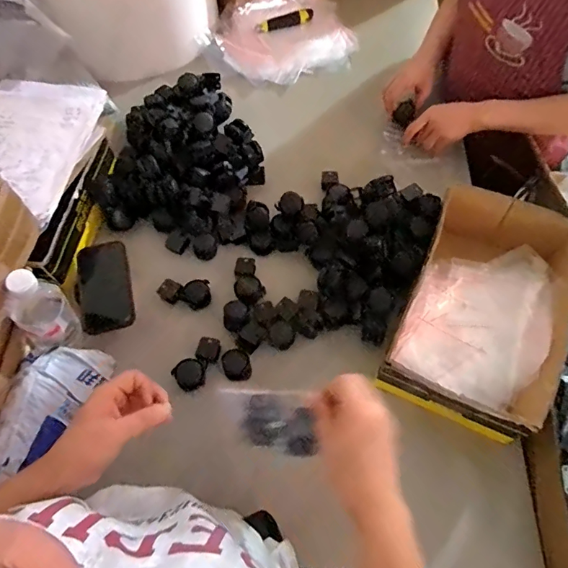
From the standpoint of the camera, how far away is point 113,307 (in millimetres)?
720

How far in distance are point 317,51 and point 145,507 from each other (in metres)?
1.018

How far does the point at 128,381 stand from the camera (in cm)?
45.7

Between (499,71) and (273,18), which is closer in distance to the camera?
(499,71)

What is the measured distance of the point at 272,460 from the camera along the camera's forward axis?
1.976 ft

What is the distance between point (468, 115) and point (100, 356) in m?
0.773

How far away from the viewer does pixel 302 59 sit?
1050mm

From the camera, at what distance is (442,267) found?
0.749m

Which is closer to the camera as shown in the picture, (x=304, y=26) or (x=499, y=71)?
(x=499, y=71)

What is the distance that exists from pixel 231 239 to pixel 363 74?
571 millimetres

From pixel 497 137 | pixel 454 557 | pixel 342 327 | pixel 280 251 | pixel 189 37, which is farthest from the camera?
pixel 189 37

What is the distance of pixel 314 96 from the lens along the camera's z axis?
3.347 feet

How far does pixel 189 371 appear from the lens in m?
0.679

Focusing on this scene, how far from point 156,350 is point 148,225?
0.796 ft

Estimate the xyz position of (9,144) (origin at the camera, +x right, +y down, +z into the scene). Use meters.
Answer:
(-0.471, -0.239, 0.758)

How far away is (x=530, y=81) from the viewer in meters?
0.816

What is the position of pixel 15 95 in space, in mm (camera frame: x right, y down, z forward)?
(-505, -355, 832)

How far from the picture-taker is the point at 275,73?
1.035m

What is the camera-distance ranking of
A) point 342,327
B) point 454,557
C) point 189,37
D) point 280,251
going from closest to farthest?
point 454,557 → point 342,327 → point 280,251 → point 189,37

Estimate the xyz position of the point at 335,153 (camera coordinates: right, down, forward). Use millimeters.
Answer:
(105, -265, 899)

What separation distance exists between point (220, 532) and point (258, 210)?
54.7 centimetres

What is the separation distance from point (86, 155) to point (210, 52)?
1.459ft
